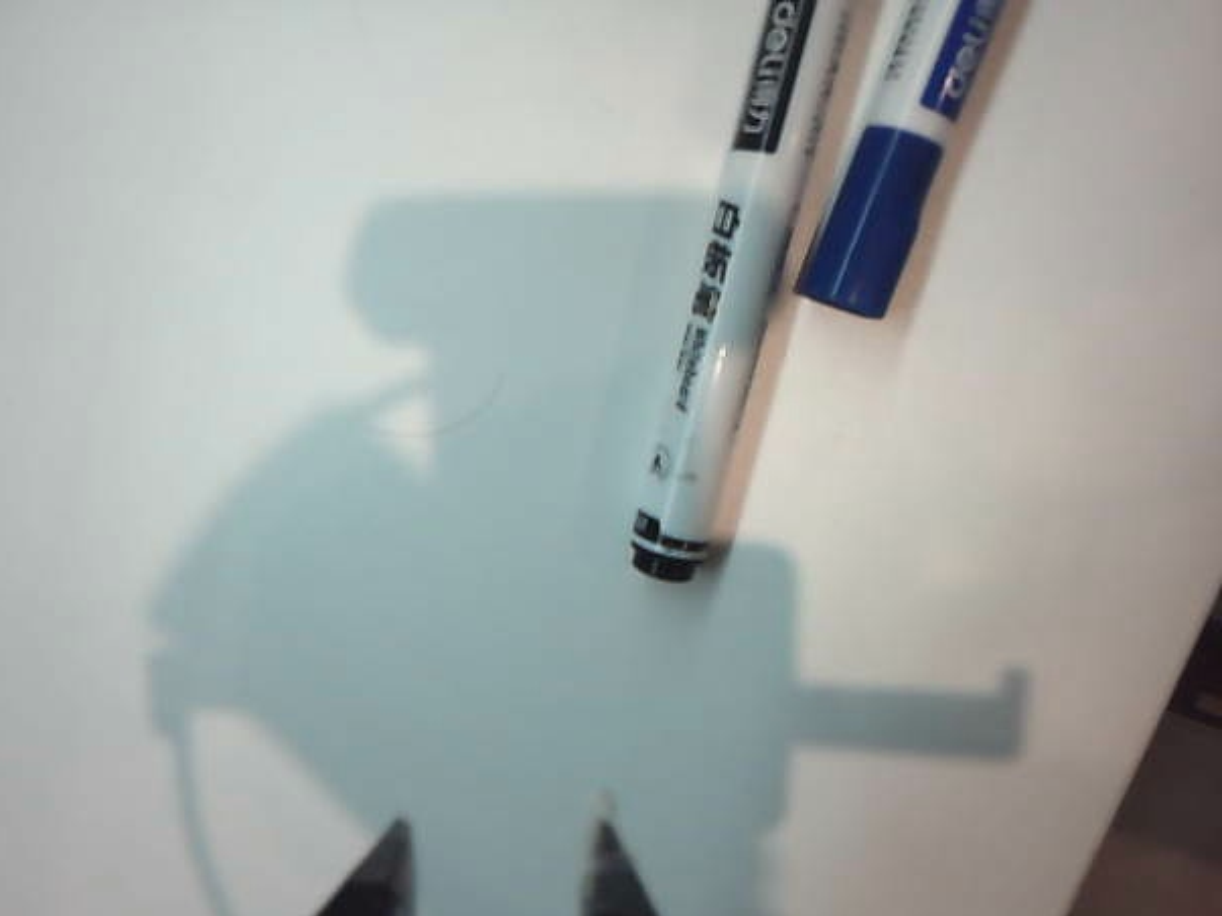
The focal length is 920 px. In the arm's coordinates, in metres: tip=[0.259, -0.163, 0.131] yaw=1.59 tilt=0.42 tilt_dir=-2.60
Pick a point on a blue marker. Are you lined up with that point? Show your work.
Blue marker: pixel (864, 242)
Spot straight below the gripper: (651, 604)
Offset right in the image: about 0.036 m
Offset up in the image: about 0.072 m
Image right, in the arm's axes = (cos(yaw), sin(yaw)) = (cos(1.59), sin(1.59)) = (-0.019, 1.000)
Image up, in the arm's axes = (-sin(yaw), cos(yaw)) = (-1.000, -0.019)
Move = offset right * image right + offset up * image up = 0.036 * (-0.019, 1.000) + 0.072 * (-1.000, -0.019) = (-0.073, 0.035) m
Target = tip + move = (0.259, -0.163) + (-0.073, 0.035) = (0.186, -0.128) m
Length of the move = sqrt((-0.073)^2 + 0.035^2) = 0.081 m
Lined up (within 0.02 m)? 0.081 >= 0.02, so no
